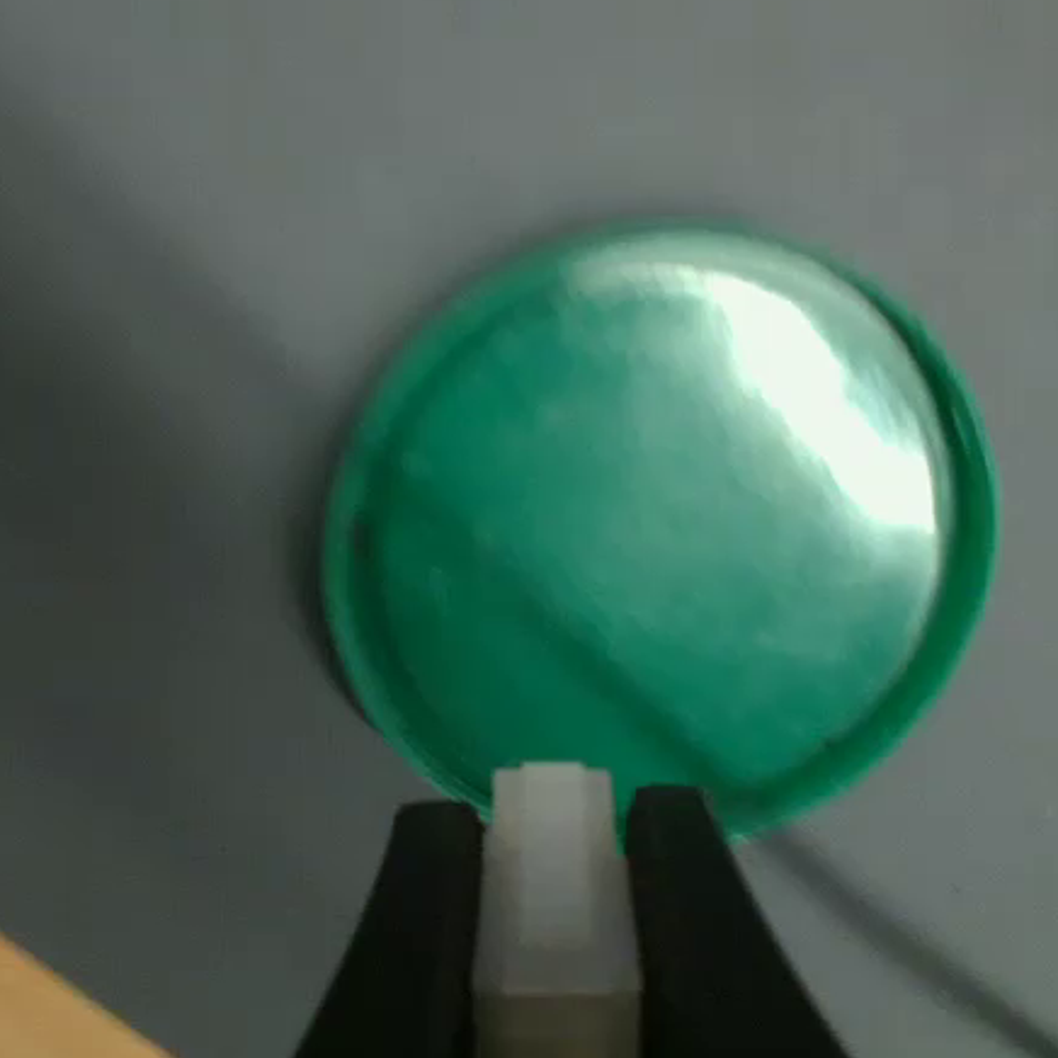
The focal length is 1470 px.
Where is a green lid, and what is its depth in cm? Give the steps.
Position in the image: (661, 530)
Edges: (334, 495), (994, 553)
Size in the image = sqrt((994 - 334)^2 + (553 - 495)^2) = 663 px
Physical size: about 8.9 cm
Distance = focal length * physical size / size in the image = 1470 * 8.9 / 663 = 19.7 cm
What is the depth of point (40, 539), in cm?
19.0
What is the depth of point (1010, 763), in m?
0.216
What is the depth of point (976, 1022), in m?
0.231
